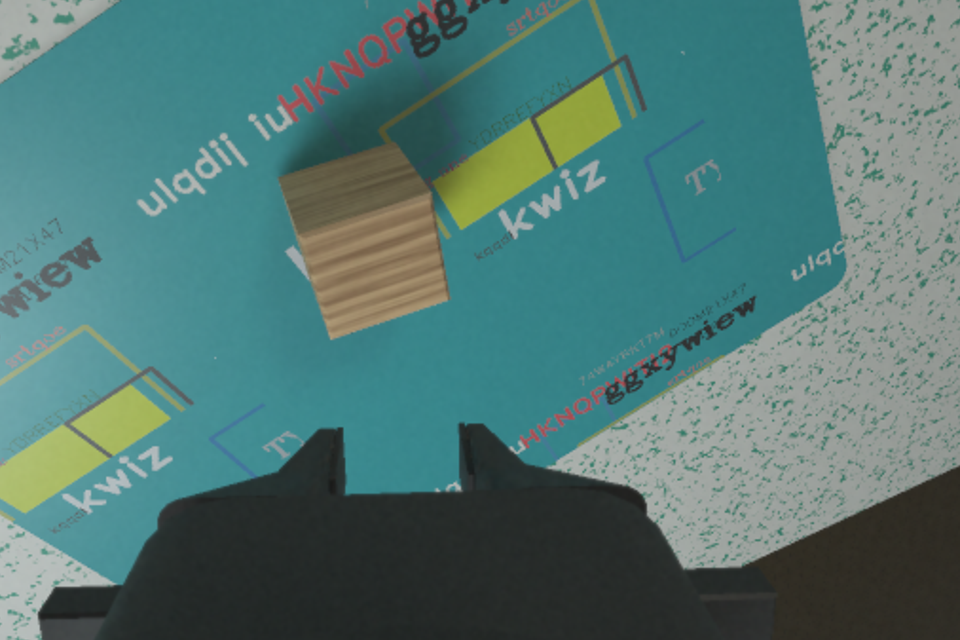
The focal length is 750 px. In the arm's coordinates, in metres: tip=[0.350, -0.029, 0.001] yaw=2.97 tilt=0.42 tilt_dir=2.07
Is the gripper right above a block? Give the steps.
Block: pixel (367, 238)
Where the gripper would land: (334, 283)
Gap right in the picture ~ 0.010 m
Gap up in the picture ~ 0.012 m
Picture right, in the arm's axes = (cos(yaw), sin(yaw)) = (cos(2.97), sin(2.97)) = (-0.985, 0.171)
Picture up, in the arm's axes = (-sin(yaw), cos(yaw)) = (-0.171, -0.985)
Move = gap right * picture right + gap up * picture up = 0.010 * (-0.985, 0.171) + 0.012 * (-0.171, -0.985) = (-0.012, -0.010) m
Goal = tip + move = (0.350, -0.029) + (-0.012, -0.010) = (0.338, -0.039) m
Distance to move = sqrt((-0.012)**2 + (-0.010)**2) = 0.016 m
Lined up (within 0.02 m)? 0.016 < 0.02, so yes
